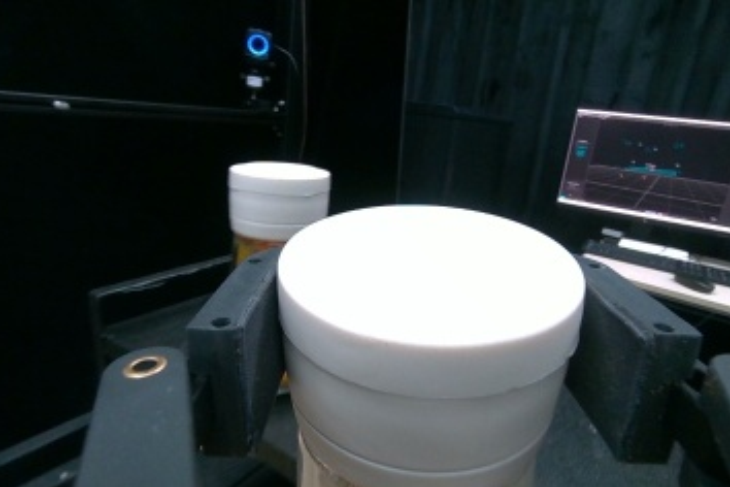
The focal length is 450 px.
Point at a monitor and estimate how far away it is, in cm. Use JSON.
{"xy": [669, 170], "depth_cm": 168.9}
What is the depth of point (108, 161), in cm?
103.8
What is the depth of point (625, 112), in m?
1.745
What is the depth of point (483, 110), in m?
2.279
